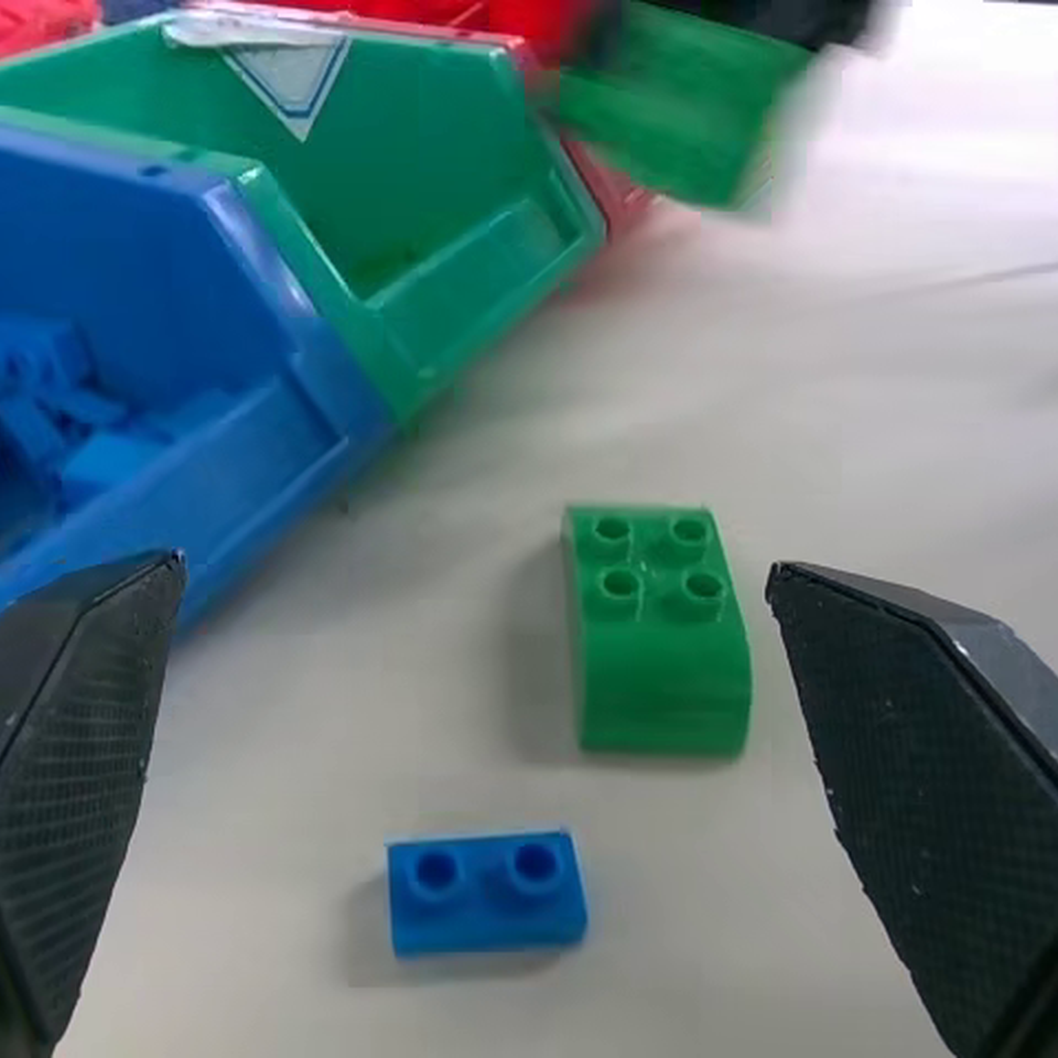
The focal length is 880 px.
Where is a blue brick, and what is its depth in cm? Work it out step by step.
Position in the image: (486, 893)
Edge pixels: (388, 900), (583, 888)
Size in pixels = sqrt((583 - 388)^2 + (900 - 888)^2) = 195 px
True size: about 3.2 cm
Depth = focal length * true size / size in pixels = 880 * 3.2 / 195 = 14.4 cm
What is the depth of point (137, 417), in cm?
23.8
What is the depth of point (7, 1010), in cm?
6.3
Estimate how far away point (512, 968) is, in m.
0.143
